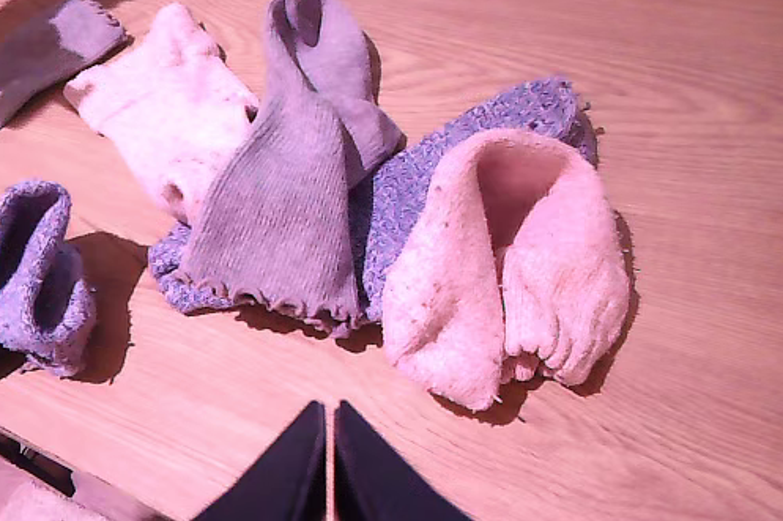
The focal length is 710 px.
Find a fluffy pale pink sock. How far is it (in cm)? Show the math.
Position in the image: (169, 103)
Opposite edges: (125, 157), (229, 70)
Span in the image = √((229 - 125)² + (157 - 70)²) = 136 px
Actual span ≈ 8.5 cm
Distance = focal length × actual span / span in the image = 710 × 8.5 / 136 = 44.4 cm
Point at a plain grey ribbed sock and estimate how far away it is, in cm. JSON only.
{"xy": [270, 233], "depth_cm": 31.2}
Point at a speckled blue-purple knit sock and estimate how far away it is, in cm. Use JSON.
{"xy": [3, 277], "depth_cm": 33.7}
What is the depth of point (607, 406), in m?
0.284
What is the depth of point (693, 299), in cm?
30.2
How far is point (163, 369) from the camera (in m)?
0.340
